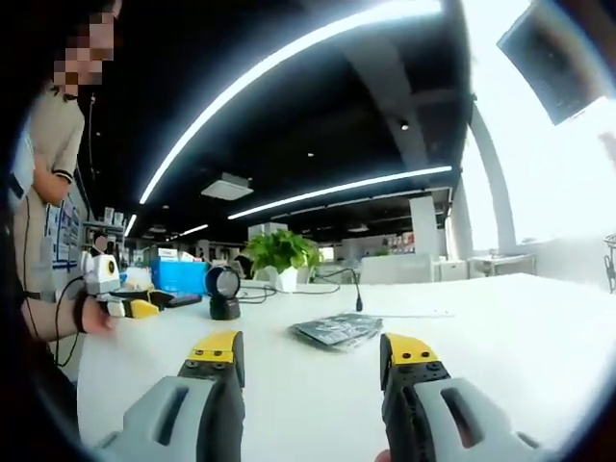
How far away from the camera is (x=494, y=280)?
2.021 feet

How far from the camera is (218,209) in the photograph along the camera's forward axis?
5.111 metres

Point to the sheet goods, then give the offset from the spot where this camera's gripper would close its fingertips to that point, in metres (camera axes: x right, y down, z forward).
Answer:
[337,329], offset (0.019, 0.113, 0.217)

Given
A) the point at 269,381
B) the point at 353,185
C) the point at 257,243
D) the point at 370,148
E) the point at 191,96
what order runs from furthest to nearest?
1. the point at 353,185
2. the point at 370,148
3. the point at 191,96
4. the point at 257,243
5. the point at 269,381

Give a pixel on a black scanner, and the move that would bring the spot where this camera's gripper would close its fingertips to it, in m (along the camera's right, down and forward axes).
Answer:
(222, 293), offset (-0.249, 0.080, 0.313)

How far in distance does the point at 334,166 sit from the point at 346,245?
2.778 m

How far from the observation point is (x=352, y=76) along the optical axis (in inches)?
66.57

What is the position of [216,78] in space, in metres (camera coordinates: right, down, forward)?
(-1.156, -1.751, 1.506)

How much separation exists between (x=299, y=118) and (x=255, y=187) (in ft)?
7.277

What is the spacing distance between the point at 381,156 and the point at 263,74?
2.407 meters

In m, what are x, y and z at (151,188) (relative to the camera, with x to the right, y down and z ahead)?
(-3.703, -1.074, 3.216)

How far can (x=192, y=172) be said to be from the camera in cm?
335.1

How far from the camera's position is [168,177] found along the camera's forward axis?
331.6cm

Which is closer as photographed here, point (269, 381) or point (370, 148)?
point (269, 381)

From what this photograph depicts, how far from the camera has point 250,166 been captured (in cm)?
345.3

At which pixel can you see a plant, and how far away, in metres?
(282, 255), 0.925 metres

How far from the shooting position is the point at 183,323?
35.9 centimetres

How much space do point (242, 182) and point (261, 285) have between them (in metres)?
3.273

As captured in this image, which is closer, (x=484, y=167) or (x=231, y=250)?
(x=484, y=167)

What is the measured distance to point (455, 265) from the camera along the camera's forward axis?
7.649 ft

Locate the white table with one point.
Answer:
(500, 337)

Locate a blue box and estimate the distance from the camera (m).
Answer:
(180, 276), 0.627 m
